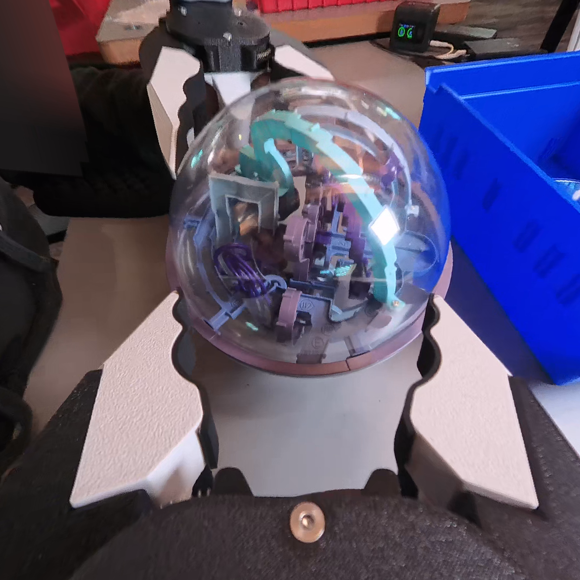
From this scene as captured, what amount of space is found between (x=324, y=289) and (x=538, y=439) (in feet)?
0.261

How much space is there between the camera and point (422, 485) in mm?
66

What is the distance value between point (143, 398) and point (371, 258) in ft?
0.293

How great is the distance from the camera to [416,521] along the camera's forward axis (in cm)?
4.5

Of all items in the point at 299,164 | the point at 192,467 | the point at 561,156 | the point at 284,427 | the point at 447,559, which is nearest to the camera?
the point at 447,559

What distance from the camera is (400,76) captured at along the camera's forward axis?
0.544m

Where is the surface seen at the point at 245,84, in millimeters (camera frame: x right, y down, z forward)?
(-31, -146, 230)

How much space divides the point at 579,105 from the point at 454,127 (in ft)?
0.646

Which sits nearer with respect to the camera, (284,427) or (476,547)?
(476,547)

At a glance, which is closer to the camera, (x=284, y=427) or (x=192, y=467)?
(x=192, y=467)

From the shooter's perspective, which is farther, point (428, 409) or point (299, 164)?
point (299, 164)

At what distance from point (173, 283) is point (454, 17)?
882mm

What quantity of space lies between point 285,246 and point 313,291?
0.069 ft

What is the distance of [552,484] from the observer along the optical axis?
5.2cm

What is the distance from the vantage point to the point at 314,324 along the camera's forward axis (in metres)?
0.122

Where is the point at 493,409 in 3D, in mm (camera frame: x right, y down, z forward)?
(50, 30, 68)

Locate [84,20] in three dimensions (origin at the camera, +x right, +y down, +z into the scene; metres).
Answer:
(-0.504, -0.659, 0.831)

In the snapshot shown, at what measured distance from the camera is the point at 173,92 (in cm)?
18.8

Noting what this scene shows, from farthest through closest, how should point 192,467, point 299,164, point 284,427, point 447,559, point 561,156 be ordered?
point 561,156 > point 284,427 > point 299,164 > point 192,467 > point 447,559

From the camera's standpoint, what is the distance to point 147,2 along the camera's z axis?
0.760 metres

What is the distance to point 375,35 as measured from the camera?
0.682 m

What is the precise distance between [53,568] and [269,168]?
0.403ft

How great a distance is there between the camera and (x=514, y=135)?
1.100ft
